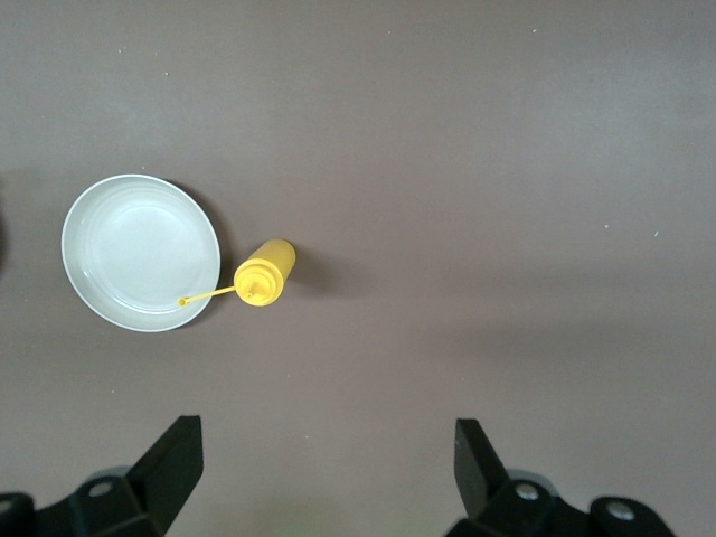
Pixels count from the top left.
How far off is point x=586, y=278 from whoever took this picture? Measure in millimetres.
It's 553 mm away.

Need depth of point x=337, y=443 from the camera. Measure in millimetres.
The depth is 611 mm.

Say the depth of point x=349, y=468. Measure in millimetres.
Close to 619 mm.

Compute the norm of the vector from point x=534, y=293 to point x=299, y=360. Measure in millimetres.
322 mm or so.

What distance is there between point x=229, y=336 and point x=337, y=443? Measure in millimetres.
About 214 mm.

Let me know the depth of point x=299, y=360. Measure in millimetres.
584 mm, roughly.

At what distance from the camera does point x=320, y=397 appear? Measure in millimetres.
596 mm.

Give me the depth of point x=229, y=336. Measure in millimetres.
Approximately 579 mm.

